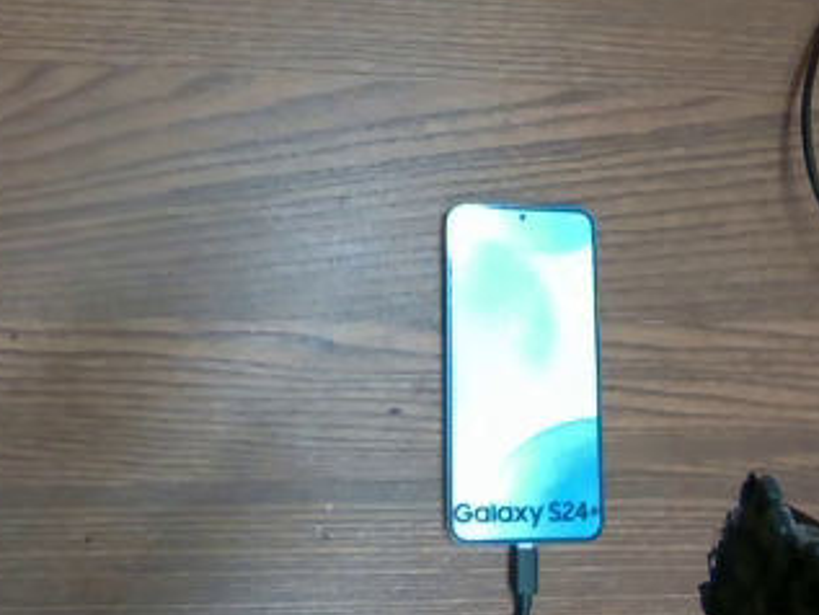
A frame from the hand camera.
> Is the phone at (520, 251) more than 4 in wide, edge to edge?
no
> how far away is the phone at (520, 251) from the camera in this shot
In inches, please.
Its depth is about 16.1 in.
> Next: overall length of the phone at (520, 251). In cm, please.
That's around 15.8 cm.
